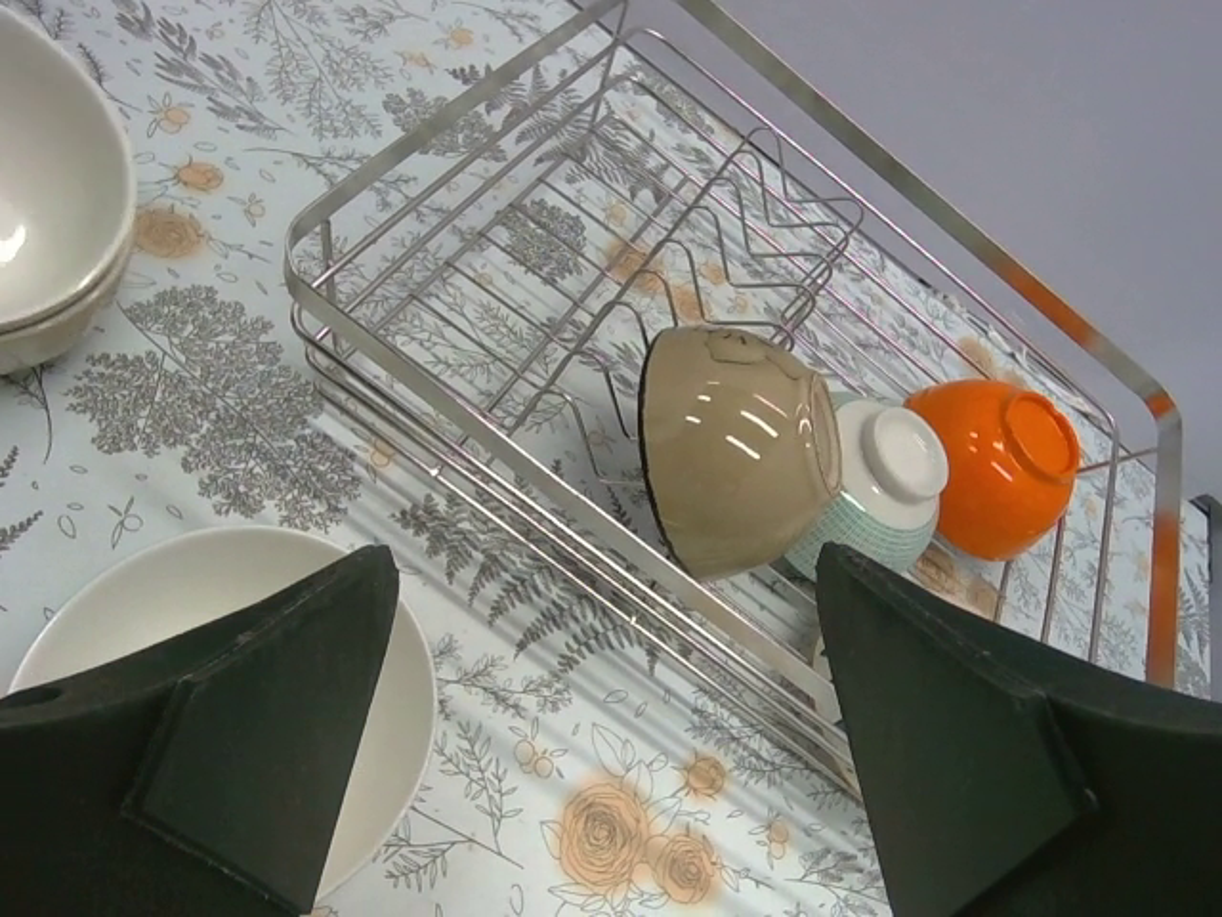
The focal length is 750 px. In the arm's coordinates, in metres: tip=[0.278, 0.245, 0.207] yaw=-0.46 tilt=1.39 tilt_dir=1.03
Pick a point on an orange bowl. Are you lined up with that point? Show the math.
Orange bowl: pixel (1012, 447)
Spot straight below the gripper: (425, 721)
Gap right in the picture: about 0.287 m
Gap up in the picture: about 0.151 m
Picture right, in the arm's axes = (cos(yaw), sin(yaw)) = (cos(-0.46), sin(-0.46)) = (0.896, -0.444)
Picture up, in the arm's axes = (-sin(yaw), cos(yaw)) = (0.444, 0.896)
Move = gap right * picture right + gap up * picture up = 0.287 * (0.896, -0.444) + 0.151 * (0.444, 0.896) = (0.324, 0.008) m
New position = tip + move = (0.278, 0.245) + (0.324, 0.008) = (0.602, 0.253) m
Length of the move = sqrt(0.324^2 + 0.008^2) = 0.324 m
Lined up (within 0.02 m)? 0.324 >= 0.02, so no
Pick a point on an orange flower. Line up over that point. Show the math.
Orange flower: pixel (604, 822)
Spot straight below the gripper: (425, 721)
Gap right in the picture: about 0.080 m
Gap up in the picture: about -0.035 m
Picture right, in the arm's axes = (cos(yaw), sin(yaw)) = (cos(-0.46), sin(-0.46)) = (0.896, -0.444)
Picture up, in the arm's axes = (-sin(yaw), cos(yaw)) = (0.444, 0.896)
Move = gap right * picture right + gap up * picture up = 0.080 * (0.896, -0.444) + (-0.035) * (0.444, 0.896) = (0.056, -0.067) m
New position = tip + move = (0.278, 0.245) + (0.056, -0.067) = (0.334, 0.178) m
Length of the move = sqrt(0.056^2 + (-0.067)^2) = 0.087 m
Lined up before moving (within 0.02 m)? 0.087 >= 0.02, so no
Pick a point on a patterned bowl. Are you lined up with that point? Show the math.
Patterned bowl: pixel (892, 459)
Spot straight below the gripper: (425, 721)
Gap right in the picture: about 0.190 m
Gap up in the picture: about 0.119 m
Picture right, in the arm's axes = (cos(yaw), sin(yaw)) = (cos(-0.46), sin(-0.46)) = (0.896, -0.444)
Picture up, in the arm's axes = (-sin(yaw), cos(yaw)) = (0.444, 0.896)
Move = gap right * picture right + gap up * picture up = 0.190 * (0.896, -0.444) + 0.119 * (0.444, 0.896) = (0.223, 0.022) m
New position = tip + move = (0.278, 0.245) + (0.223, 0.022) = (0.501, 0.267) m
Length of the move = sqrt(0.223^2 + 0.022^2) = 0.224 m
Lined up (within 0.02 m)? 0.224 >= 0.02, so no
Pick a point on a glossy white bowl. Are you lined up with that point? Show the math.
Glossy white bowl: pixel (65, 153)
Spot straight below the gripper: (425, 721)
Gap right in the picture: about -0.170 m
Gap up in the picture: about 0.181 m
Picture right, in the arm's axes = (cos(yaw), sin(yaw)) = (cos(-0.46), sin(-0.46)) = (0.896, -0.444)
Picture up, in the arm's axes = (-sin(yaw), cos(yaw)) = (0.444, 0.896)
Move = gap right * picture right + gap up * picture up = -0.170 * (0.896, -0.444) + 0.181 * (0.444, 0.896) = (-0.072, 0.238) m
New position = tip + move = (0.278, 0.245) + (-0.072, 0.238) = (0.206, 0.483) m
Length of the move = sqrt((-0.072)^2 + 0.238^2) = 0.249 m
Lined up (within 0.02 m)? 0.249 >= 0.02, so no
